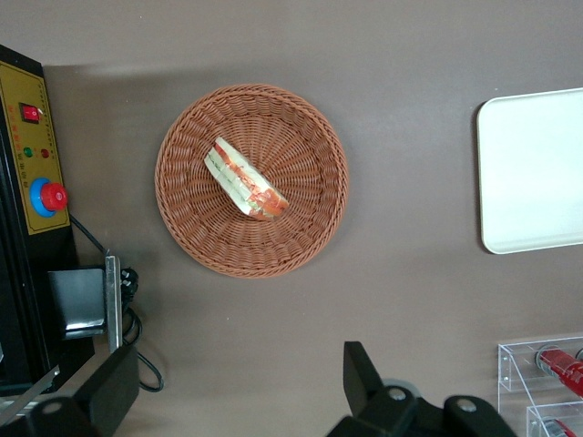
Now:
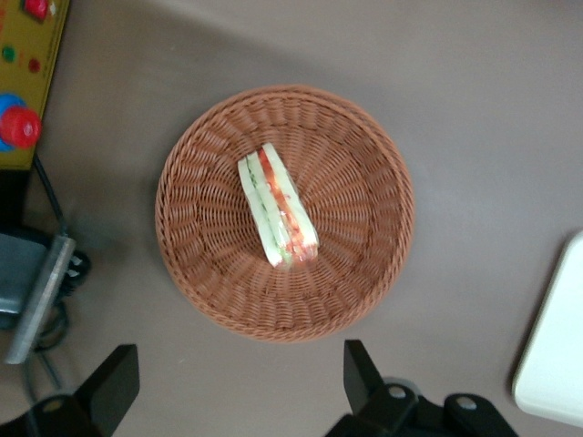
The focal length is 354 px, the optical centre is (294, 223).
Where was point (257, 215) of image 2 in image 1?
[226, 187]
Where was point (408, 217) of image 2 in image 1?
[337, 147]
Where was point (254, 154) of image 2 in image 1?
[212, 149]
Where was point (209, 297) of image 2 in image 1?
[224, 261]
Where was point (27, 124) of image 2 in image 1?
[57, 192]
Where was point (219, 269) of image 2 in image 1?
[224, 241]
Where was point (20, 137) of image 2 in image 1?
[56, 202]
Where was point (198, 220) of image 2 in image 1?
[195, 213]
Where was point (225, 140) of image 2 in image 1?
[189, 148]
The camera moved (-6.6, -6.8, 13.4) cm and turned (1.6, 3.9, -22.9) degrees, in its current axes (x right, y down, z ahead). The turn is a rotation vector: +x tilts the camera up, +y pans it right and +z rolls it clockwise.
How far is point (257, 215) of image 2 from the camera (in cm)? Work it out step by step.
Match in image 1: (226, 187)
Lens distortion: small
Corrected for the turn = (226, 187) rotated by (-1.6, -3.9, 22.9) degrees = (219, 168)
Disparity in y = 168 - 215 = -47 px
Pixels from centre = 168 - 223 = -55 px
Depth = (focal length * move down - pixels from centre * move ahead) / disparity = (354 * (-6.8) - (-55) * 13.4) / (-47) = (-2407.2 - (-737)) / (-47) = -1670.2 / (-47) = 35.5 cm
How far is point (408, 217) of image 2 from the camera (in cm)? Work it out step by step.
Match in image 1: (337, 147)
Lens distortion: small
Corrected for the turn = (337, 147) rotated by (-1.6, -3.9, 22.9) degrees = (337, 175)
Disparity in x = 337 - 408 = -71 px
Pixels from centre = 337 - 294 = 43 px
Depth = (focal length * move right - pixels from centre * move ahead) / disparity = (354 * (-6.6) - 43 * 13.4) / (-71) = (-2336.4 - 576.2) / (-71) = -2912.6 / (-71) = 41.0 cm
